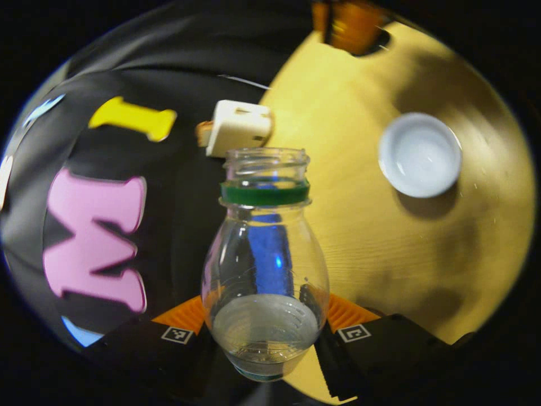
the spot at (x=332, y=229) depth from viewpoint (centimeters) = 26.3
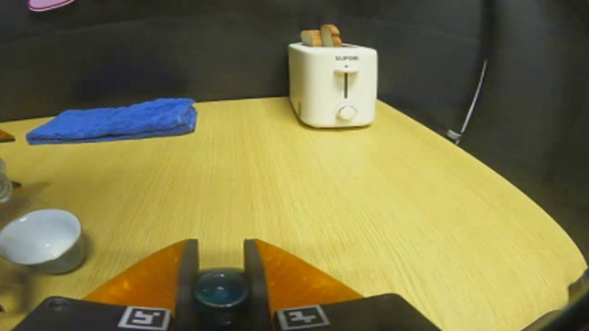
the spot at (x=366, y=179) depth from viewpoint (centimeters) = 32.2
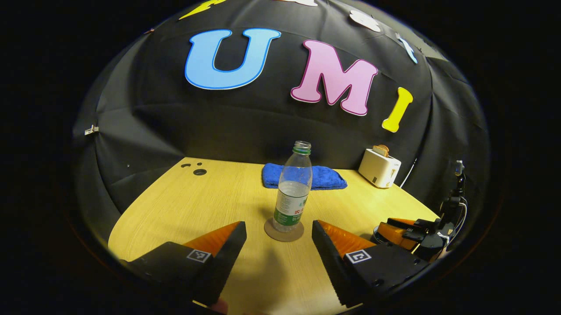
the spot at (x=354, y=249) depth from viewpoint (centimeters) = 7.9
